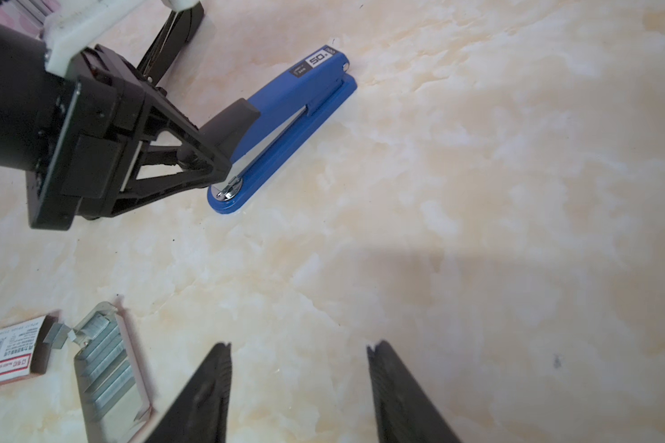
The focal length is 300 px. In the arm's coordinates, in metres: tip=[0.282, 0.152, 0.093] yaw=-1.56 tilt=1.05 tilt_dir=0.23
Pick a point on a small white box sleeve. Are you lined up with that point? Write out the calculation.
Small white box sleeve: pixel (4, 360)
Where the gripper would land if lowered vertically: (351, 368)
Gap right in the picture ~ -0.268 m
Gap up in the picture ~ 0.009 m
Picture right, in the arm's axes = (cos(yaw), sin(yaw)) = (cos(-1.56), sin(-1.56)) = (0.011, -1.000)
Picture up, in the arm's axes = (-sin(yaw), cos(yaw)) = (1.000, 0.011)
Move = gap right * picture right + gap up * picture up = -0.268 * (0.011, -1.000) + 0.009 * (1.000, 0.011) = (0.006, 0.268) m
Target = tip + move = (0.282, 0.152) + (0.006, 0.268) = (0.288, 0.420) m
Distance to move = sqrt(0.006**2 + 0.268**2) = 0.268 m
Lined up (within 0.02 m)? 0.268 >= 0.02, so no
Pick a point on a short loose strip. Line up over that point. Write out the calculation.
Short loose strip: pixel (56, 334)
Where the gripper would land if lowered vertically: (351, 368)
Gap right in the picture ~ -0.235 m
Gap up in the picture ~ 0.026 m
Picture right, in the arm's axes = (cos(yaw), sin(yaw)) = (cos(-1.56), sin(-1.56)) = (0.011, -1.000)
Picture up, in the arm's axes = (-sin(yaw), cos(yaw)) = (1.000, 0.011)
Move = gap right * picture right + gap up * picture up = -0.235 * (0.011, -1.000) + 0.026 * (1.000, 0.011) = (0.023, 0.235) m
Target = tip + move = (0.282, 0.152) + (0.023, 0.235) = (0.305, 0.387) m
Distance to move = sqrt(0.023**2 + 0.235**2) = 0.236 m
Lined up to begin with (within 0.02 m)? 0.236 >= 0.02, so no
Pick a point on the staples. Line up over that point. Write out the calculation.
Staples: pixel (104, 360)
Where the gripper would land if lowered vertically: (351, 368)
Gap right in the picture ~ -0.171 m
Gap up in the picture ~ 0.007 m
Picture right, in the arm's axes = (cos(yaw), sin(yaw)) = (cos(-1.56), sin(-1.56)) = (0.011, -1.000)
Picture up, in the arm's axes = (-sin(yaw), cos(yaw)) = (1.000, 0.011)
Move = gap right * picture right + gap up * picture up = -0.171 * (0.011, -1.000) + 0.007 * (1.000, 0.011) = (0.005, 0.171) m
Target = tip + move = (0.282, 0.152) + (0.005, 0.171) = (0.287, 0.323) m
Distance to move = sqrt(0.005**2 + 0.171**2) = 0.171 m
Lined up to begin with (within 0.02 m)? 0.171 >= 0.02, so no
